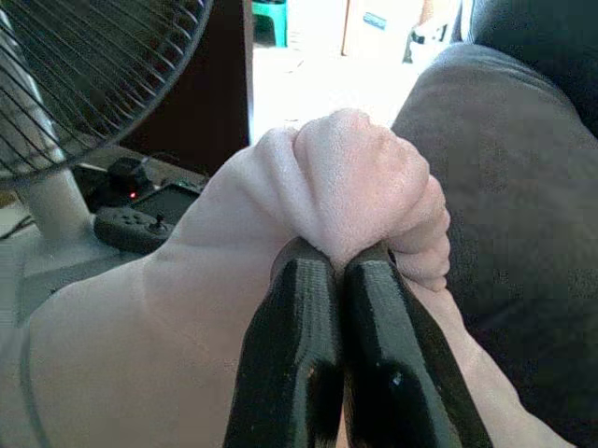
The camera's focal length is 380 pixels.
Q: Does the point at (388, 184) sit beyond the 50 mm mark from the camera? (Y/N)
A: Y
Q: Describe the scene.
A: A black gripper is pinching a pale pinkish fabric into a bunched fold. A fan and a black handheld game device are on the left, and dark grey upholstered furniture is on the right. The background is a brightly lit floor with a few items on it.
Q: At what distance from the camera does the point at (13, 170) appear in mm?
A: 263 mm
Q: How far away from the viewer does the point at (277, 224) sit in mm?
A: 104 mm
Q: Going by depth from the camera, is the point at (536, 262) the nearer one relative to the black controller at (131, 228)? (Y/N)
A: Y
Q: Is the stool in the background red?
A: No, the stool-like item in the background is green.
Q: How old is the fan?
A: Can't tell from the photo.
